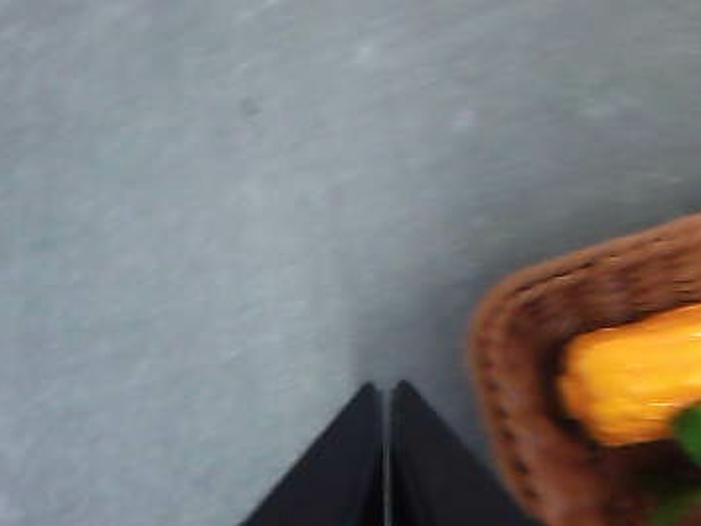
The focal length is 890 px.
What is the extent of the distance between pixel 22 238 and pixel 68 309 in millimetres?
64

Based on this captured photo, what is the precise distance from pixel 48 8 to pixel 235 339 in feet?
1.031

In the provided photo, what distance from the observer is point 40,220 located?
53.9 cm

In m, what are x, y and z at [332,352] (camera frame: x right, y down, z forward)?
(-0.009, 0.044, 0.445)

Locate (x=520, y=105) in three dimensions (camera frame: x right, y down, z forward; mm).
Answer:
(93, -86, 480)

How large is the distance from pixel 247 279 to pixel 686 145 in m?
0.236

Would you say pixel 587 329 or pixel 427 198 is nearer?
pixel 587 329

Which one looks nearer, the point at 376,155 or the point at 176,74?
the point at 376,155

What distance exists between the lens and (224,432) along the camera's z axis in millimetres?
442

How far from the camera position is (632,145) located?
0.449 metres

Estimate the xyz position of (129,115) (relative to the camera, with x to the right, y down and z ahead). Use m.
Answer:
(-0.137, -0.092, 0.561)

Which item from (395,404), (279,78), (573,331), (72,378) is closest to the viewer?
(395,404)

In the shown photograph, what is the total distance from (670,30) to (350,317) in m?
0.234

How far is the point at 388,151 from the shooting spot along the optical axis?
492 millimetres

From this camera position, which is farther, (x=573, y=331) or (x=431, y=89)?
(x=431, y=89)

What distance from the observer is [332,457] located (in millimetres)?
105

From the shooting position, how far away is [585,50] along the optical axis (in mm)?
486

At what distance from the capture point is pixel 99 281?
1.659 feet

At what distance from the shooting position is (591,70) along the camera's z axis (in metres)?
0.478

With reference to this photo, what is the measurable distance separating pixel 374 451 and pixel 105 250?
43.3 cm

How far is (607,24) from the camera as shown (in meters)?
0.490

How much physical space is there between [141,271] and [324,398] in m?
0.135

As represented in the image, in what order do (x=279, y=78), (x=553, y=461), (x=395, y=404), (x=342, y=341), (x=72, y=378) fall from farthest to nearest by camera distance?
(x=279, y=78) → (x=72, y=378) → (x=342, y=341) → (x=553, y=461) → (x=395, y=404)
